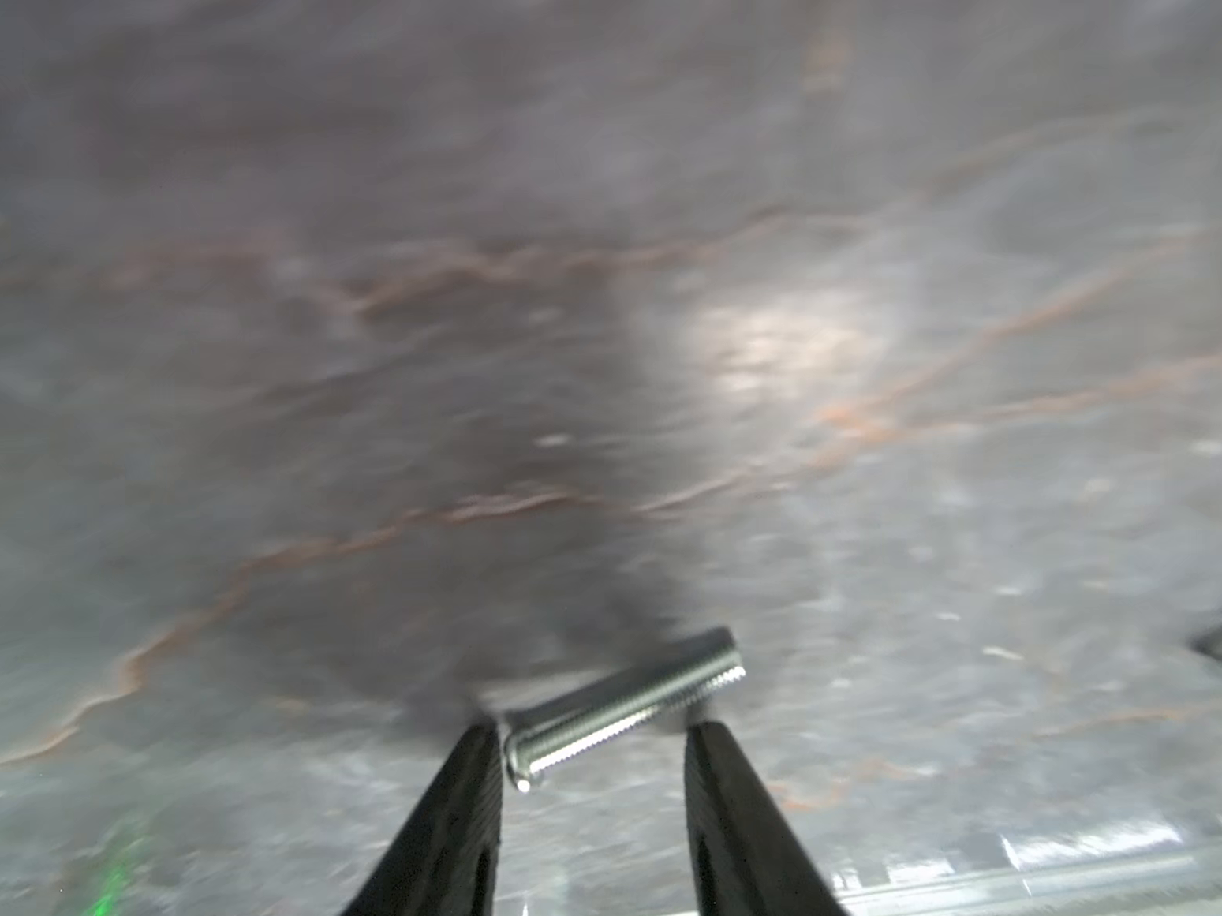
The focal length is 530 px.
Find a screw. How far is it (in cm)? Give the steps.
Pixel: (629, 698)
Endpoints: (505, 762), (734, 641)
Size in pixels = sqrt((734 - 505)^2 + (762 - 641)^2) = 259 px
Real size ≈ 4.4 cm
Distance = focal length * real size / size in pixels = 530 * 4.4 / 259 = 9.0 cm
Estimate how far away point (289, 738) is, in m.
0.086
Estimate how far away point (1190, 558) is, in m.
0.083
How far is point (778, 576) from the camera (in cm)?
7.5
